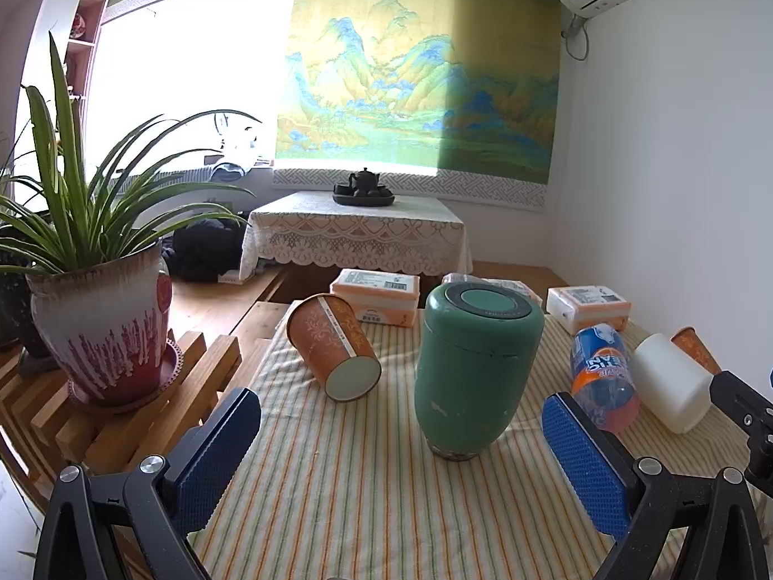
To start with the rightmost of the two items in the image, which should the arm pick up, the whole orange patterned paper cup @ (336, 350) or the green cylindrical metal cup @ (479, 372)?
The green cylindrical metal cup

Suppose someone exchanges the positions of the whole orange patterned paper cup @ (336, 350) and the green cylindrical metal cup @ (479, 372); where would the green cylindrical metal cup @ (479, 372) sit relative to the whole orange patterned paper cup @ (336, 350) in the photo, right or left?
Left

